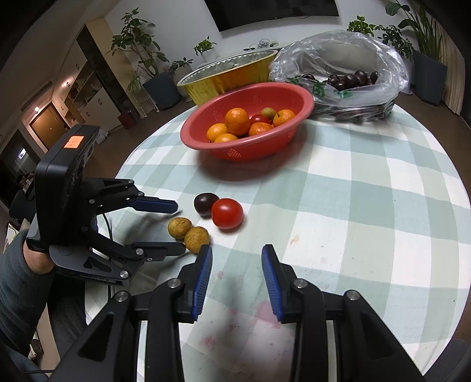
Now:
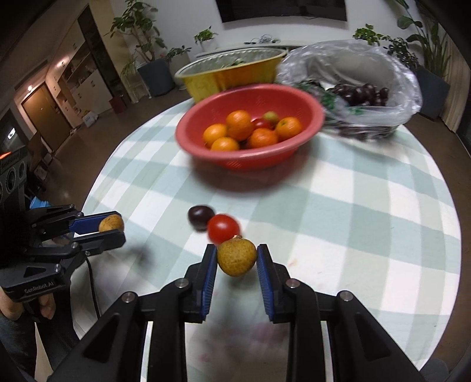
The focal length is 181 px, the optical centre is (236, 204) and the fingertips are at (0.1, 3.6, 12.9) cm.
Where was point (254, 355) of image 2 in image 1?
[259, 336]
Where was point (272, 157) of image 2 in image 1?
[268, 141]
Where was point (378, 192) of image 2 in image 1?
[377, 168]
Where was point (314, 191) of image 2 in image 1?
[312, 172]
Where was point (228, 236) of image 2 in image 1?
[231, 216]
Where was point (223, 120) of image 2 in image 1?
[223, 119]
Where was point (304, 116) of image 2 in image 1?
[297, 106]
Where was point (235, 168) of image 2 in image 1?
[236, 158]
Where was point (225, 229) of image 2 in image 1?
[228, 210]
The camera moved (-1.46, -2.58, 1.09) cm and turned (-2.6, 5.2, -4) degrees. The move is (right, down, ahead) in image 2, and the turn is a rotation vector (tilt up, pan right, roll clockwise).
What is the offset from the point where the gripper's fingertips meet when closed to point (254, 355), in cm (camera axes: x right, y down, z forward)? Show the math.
Same point in image 1: (259, 336)
Lens distortion: too large to triangulate
Depth ~ 11.3 cm
Right of the camera ~ 1.6 cm
Down from the camera ~ 13.0 cm
From the fingertips = (right, down, depth) - fingertips = (1.6, 13.0, 11.3) - (0.1, 3.6, 12.9) = (1.5, 9.4, -1.6) cm
Is that point where the fingertips would close? no
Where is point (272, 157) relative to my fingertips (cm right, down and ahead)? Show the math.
Same point in image 1: (268, 141)
Lens distortion: too large to triangulate
Depth ~ 18.9 cm
Right of the camera ~ 4.0 cm
Down from the camera ~ -5.1 cm
From the fingertips = (right, down, depth) - fingertips = (4.0, -5.1, 18.9) - (0.1, 3.6, 12.9) = (3.9, -8.7, 6.0) cm
Is that point where the fingertips would close? no
